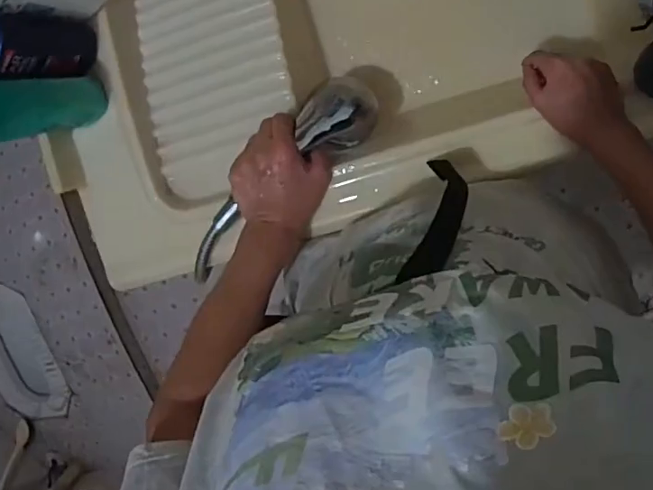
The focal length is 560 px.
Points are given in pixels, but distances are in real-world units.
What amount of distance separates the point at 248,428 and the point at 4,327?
1661 millimetres

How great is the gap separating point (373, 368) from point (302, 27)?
1.826 ft

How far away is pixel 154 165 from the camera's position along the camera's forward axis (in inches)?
24.85

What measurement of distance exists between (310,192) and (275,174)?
0.137ft

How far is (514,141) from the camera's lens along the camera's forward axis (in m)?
0.533

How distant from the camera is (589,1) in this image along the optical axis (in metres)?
0.635

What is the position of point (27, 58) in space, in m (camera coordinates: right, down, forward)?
(-0.309, -0.169, 0.476)

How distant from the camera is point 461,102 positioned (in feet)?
2.310

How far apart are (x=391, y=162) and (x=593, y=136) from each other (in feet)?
0.692

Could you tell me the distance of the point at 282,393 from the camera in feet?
0.909

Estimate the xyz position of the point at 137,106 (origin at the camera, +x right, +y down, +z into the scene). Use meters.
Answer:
(-0.231, -0.156, 0.623)

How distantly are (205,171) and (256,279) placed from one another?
183mm

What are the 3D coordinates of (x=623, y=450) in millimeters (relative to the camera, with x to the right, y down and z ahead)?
(117, 90, 195)

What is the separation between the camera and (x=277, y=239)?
0.540 meters

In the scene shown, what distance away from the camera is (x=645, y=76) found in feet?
1.493

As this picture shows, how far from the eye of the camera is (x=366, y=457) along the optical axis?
23.5cm

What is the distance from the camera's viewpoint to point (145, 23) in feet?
2.046
